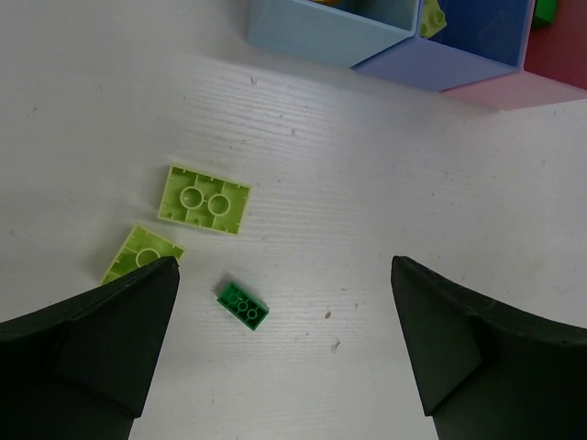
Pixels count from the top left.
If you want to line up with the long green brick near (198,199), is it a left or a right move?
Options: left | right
left
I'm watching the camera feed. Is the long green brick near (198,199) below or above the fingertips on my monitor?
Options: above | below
above
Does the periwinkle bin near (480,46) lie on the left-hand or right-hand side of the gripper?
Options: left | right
right
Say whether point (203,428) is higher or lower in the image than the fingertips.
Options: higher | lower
lower
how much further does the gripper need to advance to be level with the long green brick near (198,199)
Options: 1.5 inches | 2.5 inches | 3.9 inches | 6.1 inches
2.5 inches
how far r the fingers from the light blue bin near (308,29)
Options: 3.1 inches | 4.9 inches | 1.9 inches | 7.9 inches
4.9 inches
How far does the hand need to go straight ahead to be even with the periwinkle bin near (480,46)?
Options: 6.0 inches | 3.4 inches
6.0 inches
